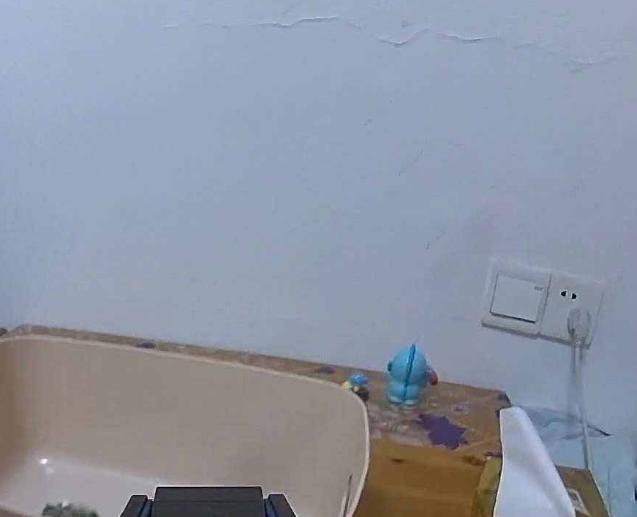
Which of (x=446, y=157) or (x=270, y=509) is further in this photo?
(x=446, y=157)

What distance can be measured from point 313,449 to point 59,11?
2.291 feet

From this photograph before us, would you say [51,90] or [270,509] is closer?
[270,509]

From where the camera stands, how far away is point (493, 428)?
60.6 centimetres

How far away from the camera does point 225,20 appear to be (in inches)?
26.75

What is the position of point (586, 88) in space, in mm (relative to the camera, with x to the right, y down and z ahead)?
(368, -246, 657)

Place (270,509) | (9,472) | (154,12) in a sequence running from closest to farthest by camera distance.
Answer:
(270,509) → (9,472) → (154,12)

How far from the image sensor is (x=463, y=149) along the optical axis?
0.688 meters

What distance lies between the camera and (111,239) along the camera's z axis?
2.430 ft

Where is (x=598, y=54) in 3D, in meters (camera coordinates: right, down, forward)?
(0.390, -0.296, 0.646)

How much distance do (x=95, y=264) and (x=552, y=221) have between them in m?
0.640

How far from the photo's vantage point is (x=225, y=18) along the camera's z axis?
0.679 meters

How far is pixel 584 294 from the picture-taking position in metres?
0.700

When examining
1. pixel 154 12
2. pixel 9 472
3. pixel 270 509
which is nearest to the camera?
pixel 270 509

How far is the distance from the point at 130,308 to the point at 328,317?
0.283m

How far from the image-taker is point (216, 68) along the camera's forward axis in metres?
0.691

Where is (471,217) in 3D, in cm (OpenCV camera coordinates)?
(20.1, -5.9, 70.1)

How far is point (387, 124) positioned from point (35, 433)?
541 millimetres

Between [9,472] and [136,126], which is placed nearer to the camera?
[9,472]

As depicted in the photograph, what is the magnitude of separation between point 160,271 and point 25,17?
1.489 feet

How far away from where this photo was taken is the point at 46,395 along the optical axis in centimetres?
40.2

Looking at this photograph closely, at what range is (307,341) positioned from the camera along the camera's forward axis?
74.4 cm

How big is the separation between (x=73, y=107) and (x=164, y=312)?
329 millimetres
